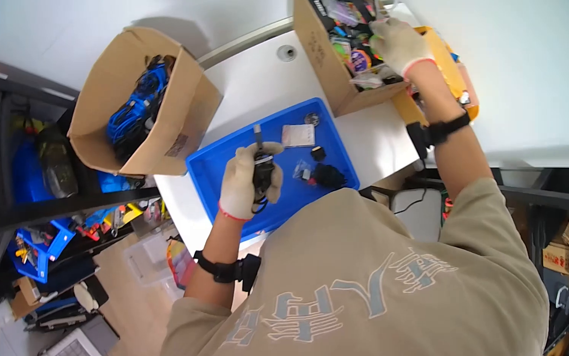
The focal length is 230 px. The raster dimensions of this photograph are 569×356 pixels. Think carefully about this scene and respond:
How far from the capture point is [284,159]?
0.688 metres

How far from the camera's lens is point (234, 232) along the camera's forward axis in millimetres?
372

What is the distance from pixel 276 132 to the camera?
67.7cm

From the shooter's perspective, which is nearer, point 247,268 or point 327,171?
point 247,268

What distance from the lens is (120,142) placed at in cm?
49.1

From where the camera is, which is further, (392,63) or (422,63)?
(392,63)

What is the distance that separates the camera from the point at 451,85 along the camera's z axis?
479 millimetres

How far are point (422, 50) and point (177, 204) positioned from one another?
0.781 metres

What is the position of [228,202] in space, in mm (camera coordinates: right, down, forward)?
(-86, 38, 351)

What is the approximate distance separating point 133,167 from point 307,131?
1.605 ft

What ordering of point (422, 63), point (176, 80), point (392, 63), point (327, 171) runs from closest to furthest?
point (422, 63) → point (392, 63) → point (176, 80) → point (327, 171)

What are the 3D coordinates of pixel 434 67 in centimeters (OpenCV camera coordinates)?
(24.0, -18.1, 28.8)

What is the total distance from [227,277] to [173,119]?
1.071ft

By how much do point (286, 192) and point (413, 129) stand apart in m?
0.411

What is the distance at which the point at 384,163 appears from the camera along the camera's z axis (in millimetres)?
697

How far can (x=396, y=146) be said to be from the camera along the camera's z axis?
28.03 inches

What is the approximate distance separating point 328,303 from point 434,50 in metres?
0.655

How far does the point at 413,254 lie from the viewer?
0.235 meters

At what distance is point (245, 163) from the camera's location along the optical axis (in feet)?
1.064

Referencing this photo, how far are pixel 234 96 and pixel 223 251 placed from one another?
20.55 inches

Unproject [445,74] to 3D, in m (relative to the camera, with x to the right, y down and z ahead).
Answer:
(0.436, -0.284, 0.473)

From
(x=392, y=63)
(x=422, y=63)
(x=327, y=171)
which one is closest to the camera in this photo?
(x=422, y=63)

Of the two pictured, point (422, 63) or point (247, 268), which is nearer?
point (422, 63)
